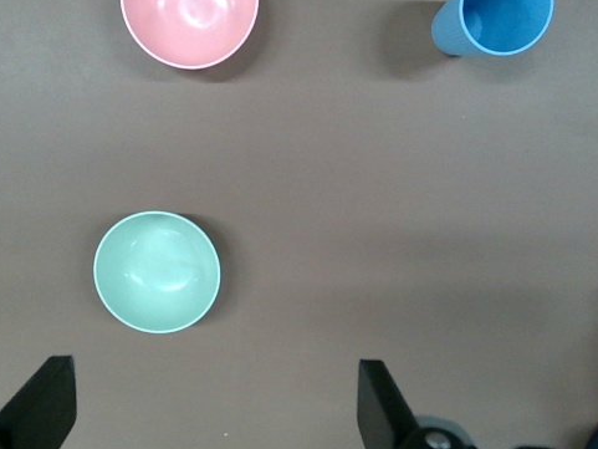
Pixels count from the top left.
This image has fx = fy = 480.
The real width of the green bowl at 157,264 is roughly 14 cm.
